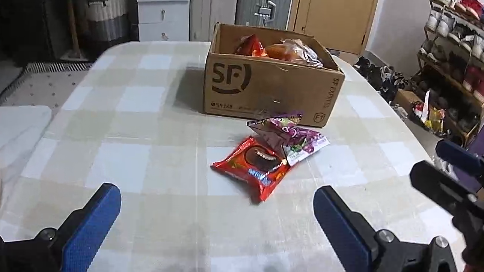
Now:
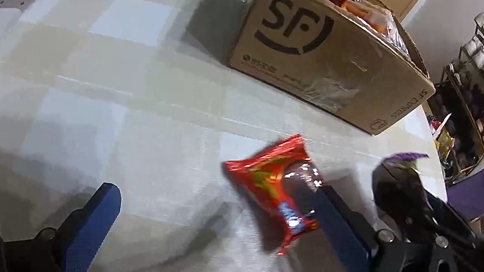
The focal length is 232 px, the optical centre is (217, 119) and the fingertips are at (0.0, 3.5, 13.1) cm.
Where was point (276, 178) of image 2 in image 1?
[241, 159]
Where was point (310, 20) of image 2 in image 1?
[237, 70]
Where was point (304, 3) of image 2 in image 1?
[229, 62]
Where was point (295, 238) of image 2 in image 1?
[268, 191]
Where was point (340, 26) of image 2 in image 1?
[255, 66]
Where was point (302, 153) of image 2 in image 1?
[254, 142]
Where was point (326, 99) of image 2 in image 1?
[271, 114]
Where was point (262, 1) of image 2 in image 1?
[208, 69]
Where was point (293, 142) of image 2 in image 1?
[249, 140]
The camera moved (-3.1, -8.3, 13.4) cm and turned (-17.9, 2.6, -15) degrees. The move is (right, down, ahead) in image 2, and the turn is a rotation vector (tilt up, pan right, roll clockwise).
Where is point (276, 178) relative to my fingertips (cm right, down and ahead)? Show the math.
In image 1: (241, 159)
Lens distortion: small
With the camera's turn undone = (241, 159) rotated by (17.9, -2.6, 15) degrees = (229, 90)
Disparity in y = 90 - 178 = -88 px
Pixels from centre = 90 - 119 = -29 px
Depth = (focal length · move down - pixels from centre · move ahead) / disparity = (232 · (-8.3) - (-29) · 13.4) / (-88) = (-1925.6 - (-388.6)) / (-88) = -1537 / (-88) = 17.5 cm
Right of the camera ≈ 4.6 cm
Down from the camera ≈ 4.7 cm
From the fingertips = (right, down, depth) - fingertips = (4.6, 4.7, 17.5) - (0.0, 3.5, 13.1) = (4.6, 1.2, 4.4) cm
Between the fingers? no
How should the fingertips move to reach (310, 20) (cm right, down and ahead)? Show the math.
In image 1: (237, 70)
Lens distortion: too large to triangulate
Depth ≈ 17.2 cm
Right of the camera ≈ 7.8 cm
Down from the camera ≈ -8.3 cm
From the fingertips = (right, down, depth) - fingertips = (7.8, -8.3, 17.2) - (0.0, 3.5, 13.1) = (7.8, -11.8, 4.1) cm
Between the fingers? no
